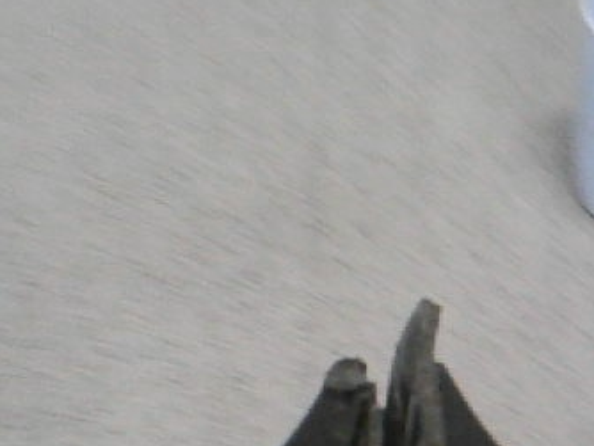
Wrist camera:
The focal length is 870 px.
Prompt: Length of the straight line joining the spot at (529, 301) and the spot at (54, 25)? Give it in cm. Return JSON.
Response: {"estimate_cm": 33.2}

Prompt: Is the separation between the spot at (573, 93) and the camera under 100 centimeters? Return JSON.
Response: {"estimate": true}

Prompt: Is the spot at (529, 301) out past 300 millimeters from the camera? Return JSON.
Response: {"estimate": true}

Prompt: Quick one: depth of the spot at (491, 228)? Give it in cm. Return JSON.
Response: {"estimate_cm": 41.6}

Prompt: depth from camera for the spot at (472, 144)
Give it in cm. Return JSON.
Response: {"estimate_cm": 45.6}

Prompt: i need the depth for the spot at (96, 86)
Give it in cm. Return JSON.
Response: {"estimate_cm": 50.5}

